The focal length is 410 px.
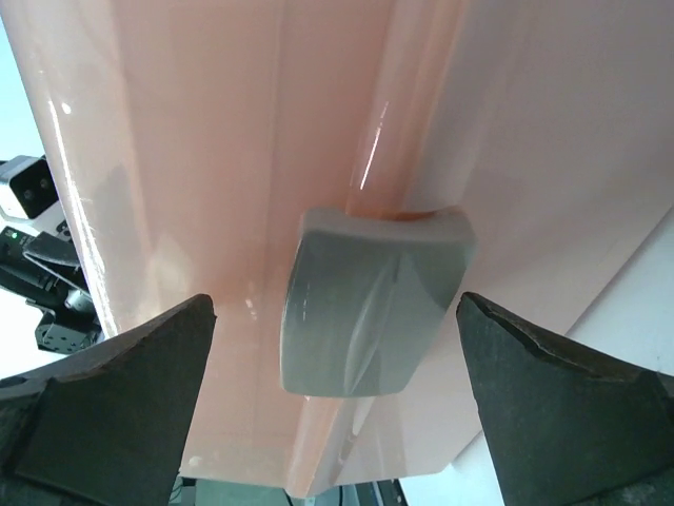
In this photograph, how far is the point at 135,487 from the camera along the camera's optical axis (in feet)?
0.301

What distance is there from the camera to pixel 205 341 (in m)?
0.140

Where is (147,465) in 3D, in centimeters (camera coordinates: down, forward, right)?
(5.1, 9.7, -4.6)

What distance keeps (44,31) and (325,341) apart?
0.407ft

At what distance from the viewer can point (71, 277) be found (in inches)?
12.95

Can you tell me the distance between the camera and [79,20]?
100 millimetres

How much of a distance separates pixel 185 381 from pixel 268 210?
0.199 ft

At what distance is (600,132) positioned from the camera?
13.8 cm

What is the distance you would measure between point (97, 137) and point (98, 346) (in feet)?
0.218

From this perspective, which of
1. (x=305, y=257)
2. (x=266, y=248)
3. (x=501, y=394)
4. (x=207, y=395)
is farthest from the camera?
(x=207, y=395)

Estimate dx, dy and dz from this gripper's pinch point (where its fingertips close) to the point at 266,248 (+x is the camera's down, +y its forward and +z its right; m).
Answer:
(-0.019, 0.002, -0.025)

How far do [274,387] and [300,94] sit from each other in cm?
14.5

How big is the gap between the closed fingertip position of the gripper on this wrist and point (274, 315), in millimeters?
35

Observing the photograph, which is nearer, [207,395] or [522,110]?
[522,110]

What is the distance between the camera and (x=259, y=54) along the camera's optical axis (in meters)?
0.114

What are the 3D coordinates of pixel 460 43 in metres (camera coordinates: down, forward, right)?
(-0.058, 0.113, 0.033)

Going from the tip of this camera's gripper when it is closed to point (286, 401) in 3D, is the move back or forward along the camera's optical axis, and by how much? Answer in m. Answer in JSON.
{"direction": "forward", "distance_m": 0.070}

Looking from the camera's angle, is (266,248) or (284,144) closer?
(284,144)

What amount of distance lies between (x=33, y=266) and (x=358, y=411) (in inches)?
13.91

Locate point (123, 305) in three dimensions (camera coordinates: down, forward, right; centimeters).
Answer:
(2.1, 16.6, -8.8)

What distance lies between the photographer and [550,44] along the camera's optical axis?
0.117 meters

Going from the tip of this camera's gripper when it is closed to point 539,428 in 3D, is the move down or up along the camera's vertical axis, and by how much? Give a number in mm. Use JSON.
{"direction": "down", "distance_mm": 22}

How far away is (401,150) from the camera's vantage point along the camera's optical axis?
12.9cm

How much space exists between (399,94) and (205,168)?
0.065m

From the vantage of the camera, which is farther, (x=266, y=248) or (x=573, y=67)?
(x=266, y=248)

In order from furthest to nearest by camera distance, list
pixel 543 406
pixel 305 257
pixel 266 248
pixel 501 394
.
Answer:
pixel 266 248 → pixel 305 257 → pixel 501 394 → pixel 543 406

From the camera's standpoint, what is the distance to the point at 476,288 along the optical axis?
6.74 inches
